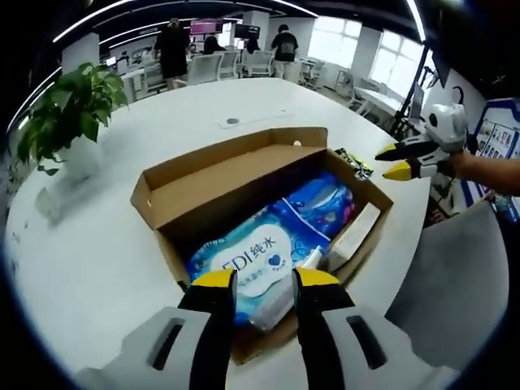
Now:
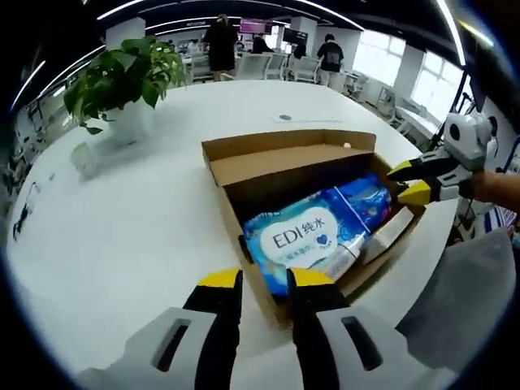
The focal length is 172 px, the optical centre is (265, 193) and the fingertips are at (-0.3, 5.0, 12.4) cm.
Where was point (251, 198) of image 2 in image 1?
[194, 228]
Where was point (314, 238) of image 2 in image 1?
[265, 260]
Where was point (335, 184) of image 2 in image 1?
[286, 193]
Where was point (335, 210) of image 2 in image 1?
[286, 225]
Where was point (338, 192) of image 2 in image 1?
[287, 205]
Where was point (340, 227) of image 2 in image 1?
[295, 241]
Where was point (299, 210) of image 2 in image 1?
[246, 231]
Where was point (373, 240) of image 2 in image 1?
[332, 252]
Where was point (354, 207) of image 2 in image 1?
[307, 218]
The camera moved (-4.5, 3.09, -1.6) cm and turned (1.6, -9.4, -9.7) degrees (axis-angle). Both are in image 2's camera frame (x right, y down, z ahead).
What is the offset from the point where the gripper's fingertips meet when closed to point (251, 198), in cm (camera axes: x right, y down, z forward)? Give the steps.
Same point in image 1: (194, 228)
Lens distortion: too large to triangulate
Depth: about 21.1 cm
Right of the camera = (x - centre x) * depth / focal length = (251 - 265) * 21.1 / 172 = -1.7 cm
Down from the camera = (y - centre y) * depth / focal length = (198 - 193) * 21.1 / 172 = 0.6 cm
Offset = (right, down, depth) - fingertips = (-1.7, 0.6, 21.1) - (-0.3, 5.0, 12.4) = (-1.4, -4.4, 8.7) cm
Is that point where the fingertips would close? no
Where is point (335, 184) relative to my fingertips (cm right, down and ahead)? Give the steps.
Same point in image 1: (286, 193)
Lens distortion: too large to triangulate
Depth: about 28.0 cm
Right of the camera: about 12.1 cm
Down from the camera: about -1.7 cm
Offset = (right, down, depth) - fingertips = (12.1, -1.7, 28.0) - (-0.3, 5.0, 12.4) = (12.4, -6.7, 15.6) cm
Is that point where the fingertips would close? no
